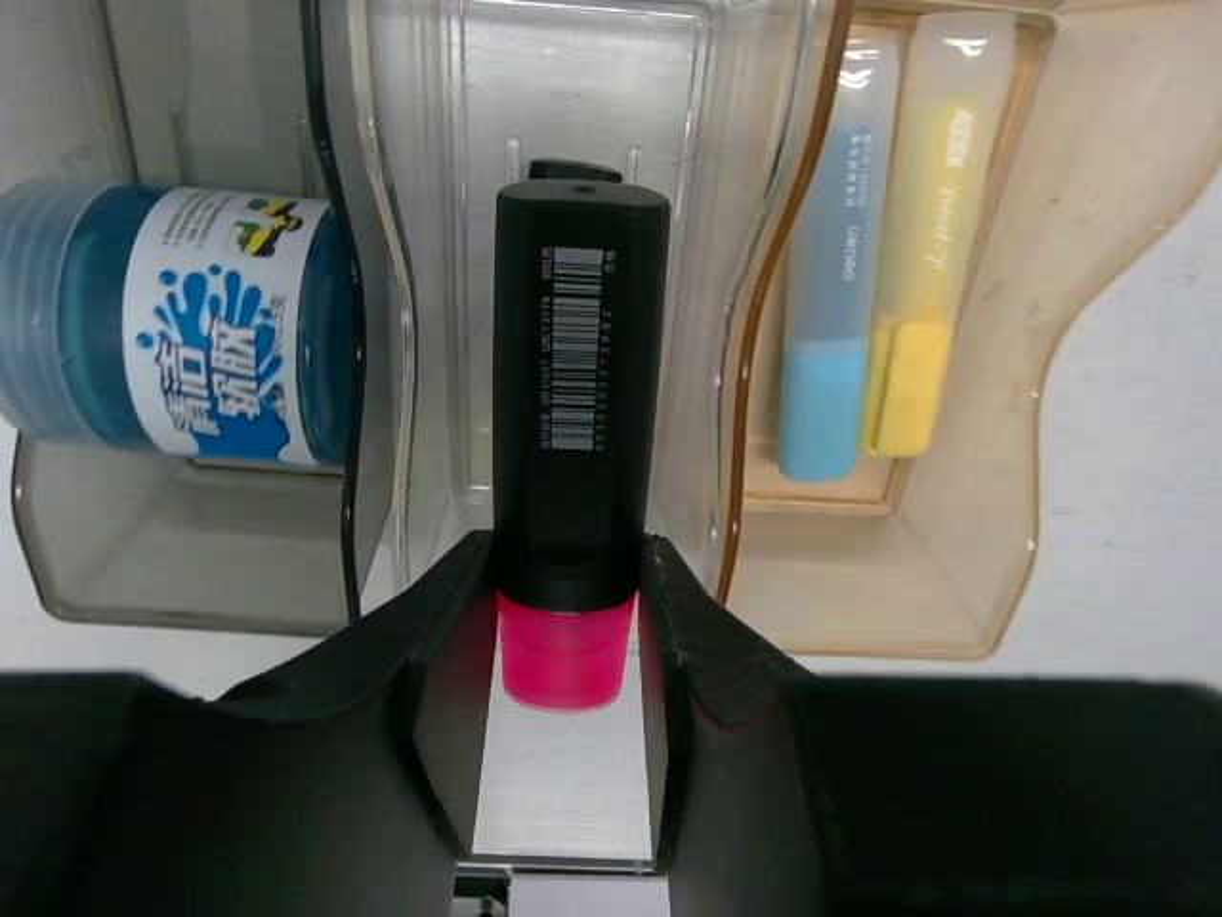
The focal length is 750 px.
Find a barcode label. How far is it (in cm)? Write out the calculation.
Location: (575, 323)
Opposite edges: (572, 450), (577, 249)
Span in pixels = √((577 - 572)² + (450 - 249)²) = 201 px
Real span ≈ 3.4 cm
Depth = focal length × real span / span in pixels = 750 × 3.4 / 201 = 12.7 cm
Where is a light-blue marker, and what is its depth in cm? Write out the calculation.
Location: (833, 249)
Opposite edges: (810, 479), (858, 41)
Span in pixels = √((858 - 810)² + (479 - 41)²) = 441 px
Real span ≈ 11.7 cm
Depth = focal length × real span / span in pixels = 750 × 11.7 / 441 = 19.9 cm
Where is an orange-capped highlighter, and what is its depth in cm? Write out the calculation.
Location: (961, 56)
Opposite edges: (885, 224), (972, 239)
Span in pixels = √((972 - 885)² + (239 - 224)²) = 88 px
Real span ≈ 2.3 cm
Depth = focal length × real span / span in pixels = 750 × 2.3 / 88 = 19.6 cm
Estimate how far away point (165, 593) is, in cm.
19.9
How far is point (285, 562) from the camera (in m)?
0.210
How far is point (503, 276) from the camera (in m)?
0.122
